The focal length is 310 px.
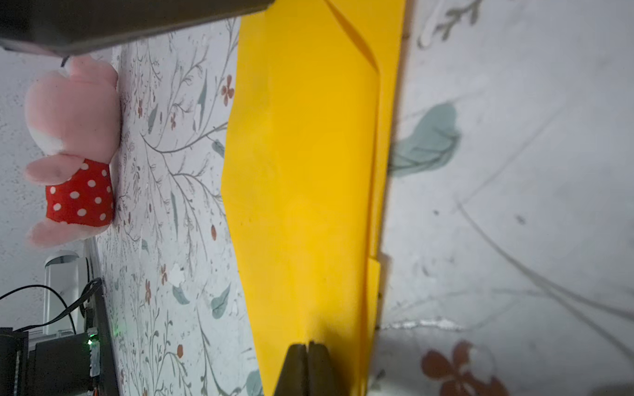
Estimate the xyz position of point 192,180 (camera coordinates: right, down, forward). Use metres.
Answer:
(-0.076, -0.010, 0.189)

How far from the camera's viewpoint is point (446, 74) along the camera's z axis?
0.233 feet

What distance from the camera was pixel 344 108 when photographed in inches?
3.55

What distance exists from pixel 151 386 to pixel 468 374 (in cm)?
25.5

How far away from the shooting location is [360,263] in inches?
3.37

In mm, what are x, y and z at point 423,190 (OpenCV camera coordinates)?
(25, -2, 75)

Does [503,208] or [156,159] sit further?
[156,159]

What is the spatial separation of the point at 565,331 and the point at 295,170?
0.077 m

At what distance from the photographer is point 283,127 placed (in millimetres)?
111

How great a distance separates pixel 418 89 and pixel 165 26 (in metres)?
0.082

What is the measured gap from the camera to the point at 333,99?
3.69 inches

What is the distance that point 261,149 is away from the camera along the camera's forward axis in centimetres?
12.4

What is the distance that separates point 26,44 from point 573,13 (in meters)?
0.123

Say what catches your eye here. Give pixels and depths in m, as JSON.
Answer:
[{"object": "stacked paper layers", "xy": [310, 155], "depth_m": 0.101}, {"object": "red dotted dress", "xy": [82, 195], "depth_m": 0.338}]

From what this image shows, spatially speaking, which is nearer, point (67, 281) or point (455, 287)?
point (455, 287)

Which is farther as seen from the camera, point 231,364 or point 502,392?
point 231,364

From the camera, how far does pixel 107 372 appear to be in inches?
13.29

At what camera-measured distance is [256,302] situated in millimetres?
127
